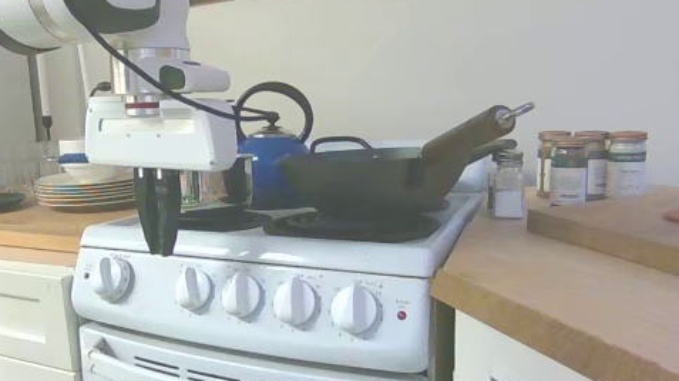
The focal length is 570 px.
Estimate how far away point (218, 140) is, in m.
0.557
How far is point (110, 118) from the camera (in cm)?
63.9
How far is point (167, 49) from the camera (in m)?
0.576
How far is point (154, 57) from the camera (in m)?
0.571
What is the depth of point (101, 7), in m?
0.494
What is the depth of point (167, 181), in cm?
60.8
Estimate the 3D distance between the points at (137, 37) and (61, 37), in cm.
7.3
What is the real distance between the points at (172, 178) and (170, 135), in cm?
5.1
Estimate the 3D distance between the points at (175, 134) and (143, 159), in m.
0.057
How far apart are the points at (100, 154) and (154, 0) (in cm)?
19.8
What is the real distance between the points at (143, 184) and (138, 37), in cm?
15.9
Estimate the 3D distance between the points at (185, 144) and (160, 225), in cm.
10.2
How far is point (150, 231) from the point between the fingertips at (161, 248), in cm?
2.5
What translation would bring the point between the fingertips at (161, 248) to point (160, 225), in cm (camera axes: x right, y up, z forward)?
0.2, 2.7, -1.9
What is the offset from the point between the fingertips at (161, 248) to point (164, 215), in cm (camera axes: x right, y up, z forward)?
0.7, 3.8, -2.3
